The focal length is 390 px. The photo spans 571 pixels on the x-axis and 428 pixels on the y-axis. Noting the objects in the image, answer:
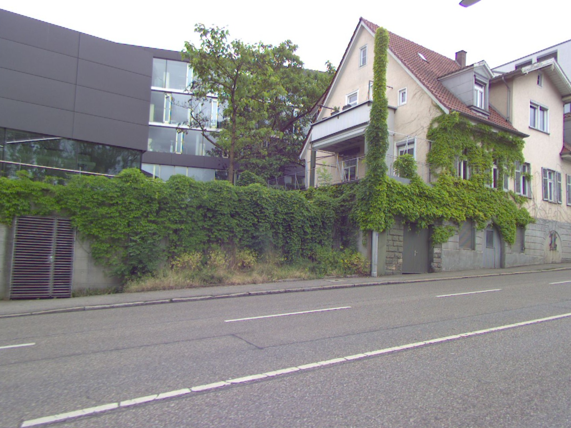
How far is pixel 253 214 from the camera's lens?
13.9 m

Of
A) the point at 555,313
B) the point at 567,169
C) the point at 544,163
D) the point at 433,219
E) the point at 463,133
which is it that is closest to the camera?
the point at 555,313

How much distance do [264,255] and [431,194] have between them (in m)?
8.04

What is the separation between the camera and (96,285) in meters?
11.2

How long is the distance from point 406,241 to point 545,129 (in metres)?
13.4

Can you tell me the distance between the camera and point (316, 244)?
15.4 meters

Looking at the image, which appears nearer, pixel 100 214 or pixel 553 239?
pixel 100 214

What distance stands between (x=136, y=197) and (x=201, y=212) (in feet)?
7.08

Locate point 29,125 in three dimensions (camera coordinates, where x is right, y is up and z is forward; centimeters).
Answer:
(-980, 324, 1457)

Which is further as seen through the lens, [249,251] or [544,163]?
[544,163]

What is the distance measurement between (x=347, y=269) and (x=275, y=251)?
2.82m

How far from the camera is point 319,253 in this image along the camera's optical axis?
15.1m

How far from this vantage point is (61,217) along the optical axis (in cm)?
1069

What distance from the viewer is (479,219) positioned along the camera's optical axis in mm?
19715

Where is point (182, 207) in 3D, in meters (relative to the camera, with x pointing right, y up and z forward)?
(-3.32, 0.21, 12.45)

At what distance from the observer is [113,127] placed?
641 inches

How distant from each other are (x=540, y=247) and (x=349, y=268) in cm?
1438

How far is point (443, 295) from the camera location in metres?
9.85

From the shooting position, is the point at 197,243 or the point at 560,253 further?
the point at 560,253

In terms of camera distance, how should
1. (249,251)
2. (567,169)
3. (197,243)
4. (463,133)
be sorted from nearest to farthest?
(197,243) < (249,251) < (463,133) < (567,169)

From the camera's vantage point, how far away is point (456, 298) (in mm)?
9341

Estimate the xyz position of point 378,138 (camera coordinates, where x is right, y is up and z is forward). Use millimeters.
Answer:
(3459, 2706, 15067)

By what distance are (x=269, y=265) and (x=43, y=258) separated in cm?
698
